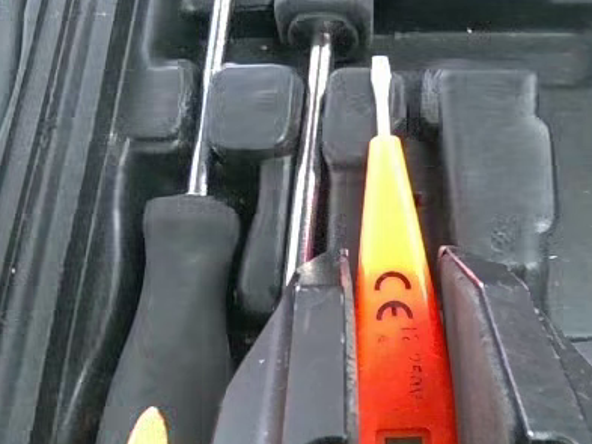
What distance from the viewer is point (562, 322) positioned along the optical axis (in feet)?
0.371

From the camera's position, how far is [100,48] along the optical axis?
12.4 centimetres

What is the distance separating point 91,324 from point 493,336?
7.1 cm

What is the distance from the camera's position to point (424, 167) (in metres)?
0.115

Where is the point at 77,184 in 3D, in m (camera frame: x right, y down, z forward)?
(-0.040, -0.007, 0.114)

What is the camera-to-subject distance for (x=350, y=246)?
0.109m

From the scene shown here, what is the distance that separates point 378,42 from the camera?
14.0 cm

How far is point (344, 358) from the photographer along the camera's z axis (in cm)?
7.0

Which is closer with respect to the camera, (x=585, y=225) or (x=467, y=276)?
(x=467, y=276)

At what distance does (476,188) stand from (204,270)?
5.2 centimetres

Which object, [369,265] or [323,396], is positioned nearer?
[323,396]

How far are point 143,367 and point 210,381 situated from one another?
0.012 metres

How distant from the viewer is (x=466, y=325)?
8.0 cm

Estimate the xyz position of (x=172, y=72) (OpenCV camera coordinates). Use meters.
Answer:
(-0.025, -0.031, 0.127)

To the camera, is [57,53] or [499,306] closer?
[499,306]

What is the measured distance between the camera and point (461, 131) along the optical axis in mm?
111

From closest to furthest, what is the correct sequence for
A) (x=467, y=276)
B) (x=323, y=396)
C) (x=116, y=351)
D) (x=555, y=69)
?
(x=323, y=396) < (x=467, y=276) < (x=116, y=351) < (x=555, y=69)

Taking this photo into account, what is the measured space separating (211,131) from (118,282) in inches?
1.34

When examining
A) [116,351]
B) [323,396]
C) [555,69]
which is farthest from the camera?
[555,69]

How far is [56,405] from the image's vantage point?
0.339ft

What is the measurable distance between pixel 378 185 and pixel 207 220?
1.29 inches

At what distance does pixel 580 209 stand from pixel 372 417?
6.7cm

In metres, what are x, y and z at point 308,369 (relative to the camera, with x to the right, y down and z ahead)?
(0.001, 0.017, 0.069)
